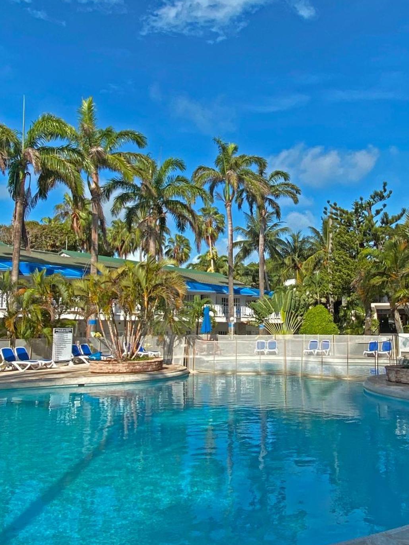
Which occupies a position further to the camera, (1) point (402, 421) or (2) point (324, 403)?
(2) point (324, 403)

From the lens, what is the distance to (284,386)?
17.8 metres

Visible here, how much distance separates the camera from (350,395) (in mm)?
15217

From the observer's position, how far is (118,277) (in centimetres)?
2009

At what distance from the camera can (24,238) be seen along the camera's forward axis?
29875mm

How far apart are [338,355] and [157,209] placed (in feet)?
54.4

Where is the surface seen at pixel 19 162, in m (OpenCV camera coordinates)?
(-8.98, -5.35, 24.36)

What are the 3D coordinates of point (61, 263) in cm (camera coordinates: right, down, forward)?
(-953, -63, 3341)

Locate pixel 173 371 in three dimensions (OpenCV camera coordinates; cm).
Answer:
(-127, 414, 2050)

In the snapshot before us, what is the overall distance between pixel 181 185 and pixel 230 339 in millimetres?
12359

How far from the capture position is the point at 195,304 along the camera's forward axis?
2967cm

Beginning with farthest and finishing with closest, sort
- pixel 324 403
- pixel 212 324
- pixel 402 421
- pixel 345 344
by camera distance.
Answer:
pixel 212 324 > pixel 345 344 > pixel 324 403 > pixel 402 421

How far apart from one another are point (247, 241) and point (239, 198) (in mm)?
14438

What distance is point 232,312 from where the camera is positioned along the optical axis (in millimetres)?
34014

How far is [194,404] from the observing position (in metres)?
14.3

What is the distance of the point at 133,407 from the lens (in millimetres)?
14069

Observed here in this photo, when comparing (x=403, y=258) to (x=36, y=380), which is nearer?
(x=403, y=258)

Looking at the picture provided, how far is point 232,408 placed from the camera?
13566mm

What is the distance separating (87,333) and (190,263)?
146 feet

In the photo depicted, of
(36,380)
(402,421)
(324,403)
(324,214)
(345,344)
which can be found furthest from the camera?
(324,214)

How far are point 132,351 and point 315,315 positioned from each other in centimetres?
1395

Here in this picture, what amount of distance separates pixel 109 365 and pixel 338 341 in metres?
9.78

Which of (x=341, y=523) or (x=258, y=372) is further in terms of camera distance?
(x=258, y=372)
